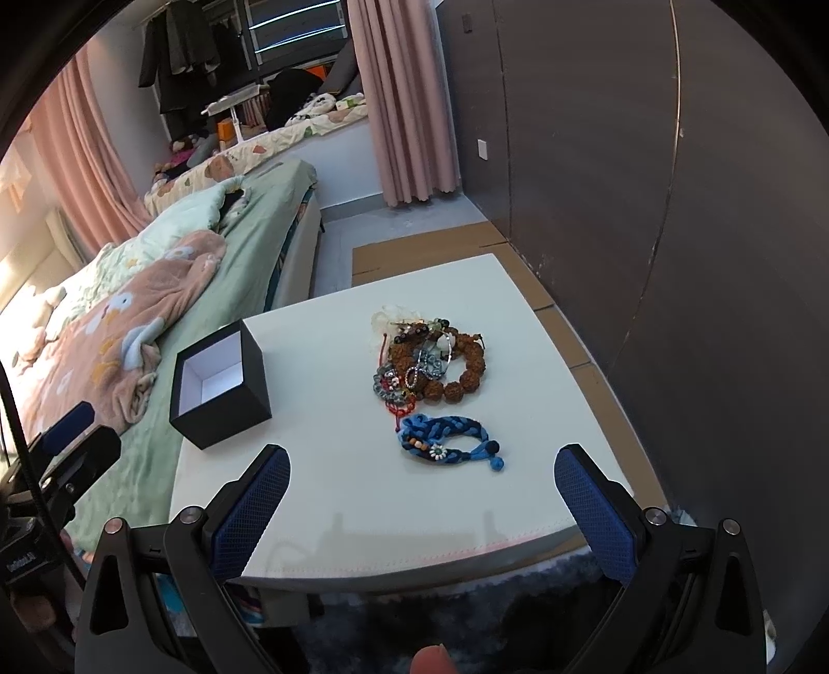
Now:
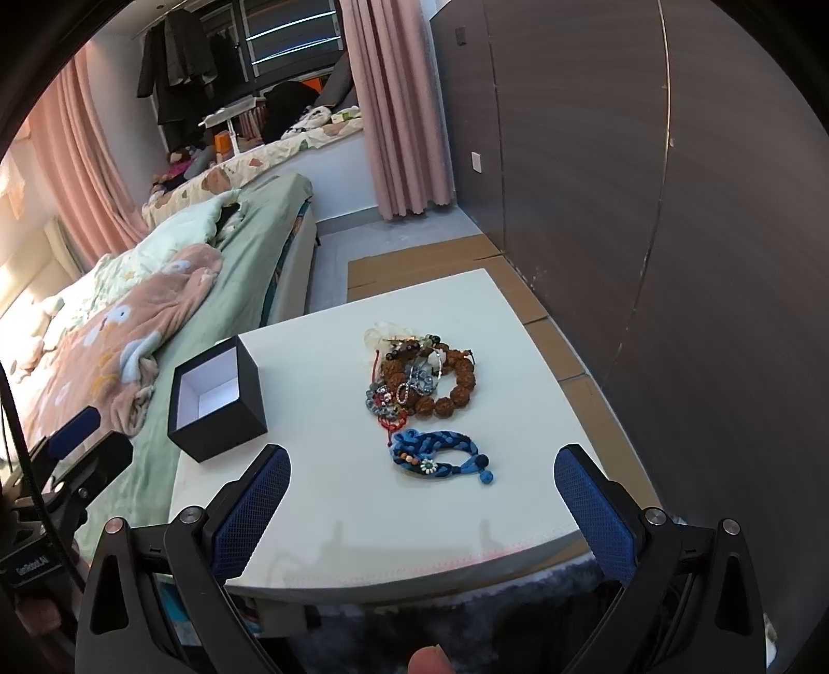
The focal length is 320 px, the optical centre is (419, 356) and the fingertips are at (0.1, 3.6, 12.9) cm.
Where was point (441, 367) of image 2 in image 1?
[451, 351]
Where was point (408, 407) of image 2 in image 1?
[417, 391]
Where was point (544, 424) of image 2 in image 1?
[555, 411]
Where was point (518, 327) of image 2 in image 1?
[529, 313]
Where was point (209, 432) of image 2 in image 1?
[212, 418]
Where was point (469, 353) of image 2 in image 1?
[478, 337]
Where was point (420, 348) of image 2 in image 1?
[429, 331]
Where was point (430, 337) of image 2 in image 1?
[439, 320]
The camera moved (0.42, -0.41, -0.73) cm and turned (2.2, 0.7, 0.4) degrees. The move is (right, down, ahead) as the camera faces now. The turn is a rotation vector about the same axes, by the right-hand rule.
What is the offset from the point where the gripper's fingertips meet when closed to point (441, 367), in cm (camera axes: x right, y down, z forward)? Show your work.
In image 1: (451, 351)
Lens distortion: small
Without the rotation = (451, 351) rotated by (-2.2, -0.7, -0.4) degrees = (447, 363)
Disparity in x = 447 - 441 = 6 px, too small to triangulate
Depth ~ 32.4 cm
Right of the camera = (x - centre x) * depth / focal length = (441 - 419) * 32.4 / 320 = 2.2 cm
Down from the camera = (y - centre y) * depth / focal length = (367 - 356) * 32.4 / 320 = 1.1 cm
Offset = (right, down, depth) - fingertips = (2.2, 1.1, 32.4) - (0.1, 3.6, 12.9) = (2.1, -2.5, 19.5) cm
Is that point where the fingertips would close? no
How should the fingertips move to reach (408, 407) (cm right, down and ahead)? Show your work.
In image 1: (417, 391)
Lens distortion: small
Without the rotation = (417, 391) rotated by (-2.2, -0.7, -0.4) degrees = (413, 404)
Disparity in x = 413 - 408 = 5 px, too small to triangulate
Depth ~ 29.6 cm
Right of the camera = (x - centre x) * depth / focal length = (408 - 419) * 29.6 / 320 = -1.0 cm
Down from the camera = (y - centre y) * depth / focal length = (407 - 356) * 29.6 / 320 = 4.7 cm
Offset = (right, down, depth) - fingertips = (-1.0, 4.7, 29.6) - (0.1, 3.6, 12.9) = (-1.1, 1.1, 16.7) cm
Is that point where the fingertips would close? no
